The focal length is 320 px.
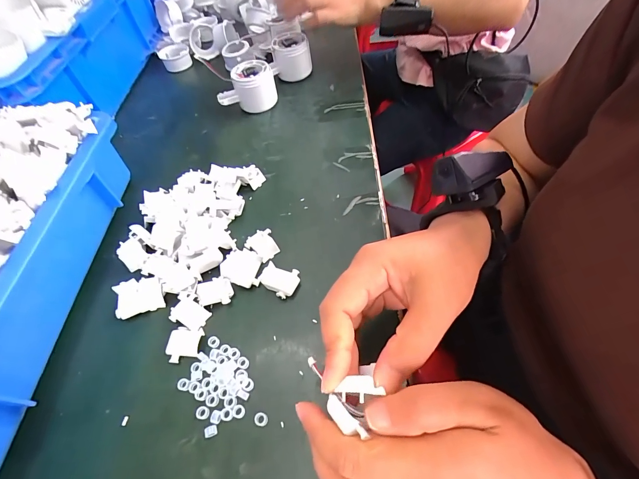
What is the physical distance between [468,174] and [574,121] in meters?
0.10

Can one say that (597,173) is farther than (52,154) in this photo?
No

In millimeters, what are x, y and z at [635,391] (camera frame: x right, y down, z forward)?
(196, 94, 196)

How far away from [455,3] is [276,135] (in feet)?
1.05

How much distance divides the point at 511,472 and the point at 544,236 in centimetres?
16.8

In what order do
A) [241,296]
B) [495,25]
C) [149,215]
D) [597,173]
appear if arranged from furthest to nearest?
[495,25]
[149,215]
[241,296]
[597,173]

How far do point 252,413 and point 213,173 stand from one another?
0.27 m

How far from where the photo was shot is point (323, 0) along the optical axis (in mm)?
448

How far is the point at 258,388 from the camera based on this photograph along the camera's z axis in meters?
0.25

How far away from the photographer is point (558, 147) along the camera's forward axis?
25.6 cm

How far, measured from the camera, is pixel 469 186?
0.22 m

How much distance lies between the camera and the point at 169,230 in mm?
334

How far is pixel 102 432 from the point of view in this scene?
0.24 m

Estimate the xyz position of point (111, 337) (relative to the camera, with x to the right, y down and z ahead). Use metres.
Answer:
(-0.189, 0.090, 0.288)

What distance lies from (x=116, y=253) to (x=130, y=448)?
18.1cm

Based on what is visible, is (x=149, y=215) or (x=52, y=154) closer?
(x=52, y=154)

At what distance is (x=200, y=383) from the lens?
256 millimetres

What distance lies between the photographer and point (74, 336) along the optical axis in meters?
0.29

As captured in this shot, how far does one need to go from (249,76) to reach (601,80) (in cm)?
38.0

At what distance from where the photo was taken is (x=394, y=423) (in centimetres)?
15.7

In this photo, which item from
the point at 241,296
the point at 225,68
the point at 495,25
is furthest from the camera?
the point at 225,68

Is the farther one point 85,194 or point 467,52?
point 467,52

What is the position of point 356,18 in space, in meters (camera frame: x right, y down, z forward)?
(0.057, -0.344, 0.492)
